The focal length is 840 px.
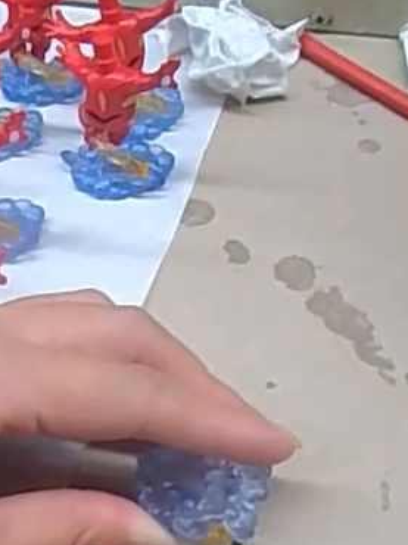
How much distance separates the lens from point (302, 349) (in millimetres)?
242

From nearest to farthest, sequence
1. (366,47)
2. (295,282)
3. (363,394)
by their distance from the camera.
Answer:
(363,394)
(295,282)
(366,47)

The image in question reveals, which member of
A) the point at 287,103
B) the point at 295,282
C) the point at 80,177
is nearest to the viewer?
the point at 295,282

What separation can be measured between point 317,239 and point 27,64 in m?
0.140

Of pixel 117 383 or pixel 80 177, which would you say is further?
pixel 80 177

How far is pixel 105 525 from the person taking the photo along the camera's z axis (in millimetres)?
181

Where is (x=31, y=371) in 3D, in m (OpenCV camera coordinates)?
(-0.034, 0.020, 0.168)

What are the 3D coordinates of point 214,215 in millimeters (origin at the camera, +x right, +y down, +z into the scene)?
(4, -19, 283)

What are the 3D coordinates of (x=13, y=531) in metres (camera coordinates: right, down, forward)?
(-0.039, 0.054, 0.174)

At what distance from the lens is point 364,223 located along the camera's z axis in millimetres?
279

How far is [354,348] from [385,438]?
0.031m

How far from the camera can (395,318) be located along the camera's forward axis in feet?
0.817

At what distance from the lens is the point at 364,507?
0.673ft

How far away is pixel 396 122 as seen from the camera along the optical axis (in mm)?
316

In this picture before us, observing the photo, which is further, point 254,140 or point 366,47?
point 366,47

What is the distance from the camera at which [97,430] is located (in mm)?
172

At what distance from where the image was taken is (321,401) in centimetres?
22.9

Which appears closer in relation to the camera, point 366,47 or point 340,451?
point 340,451

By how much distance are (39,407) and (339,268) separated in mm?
127

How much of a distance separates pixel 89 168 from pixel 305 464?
133mm

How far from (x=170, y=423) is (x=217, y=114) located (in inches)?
6.74

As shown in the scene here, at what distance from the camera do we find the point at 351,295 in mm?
256
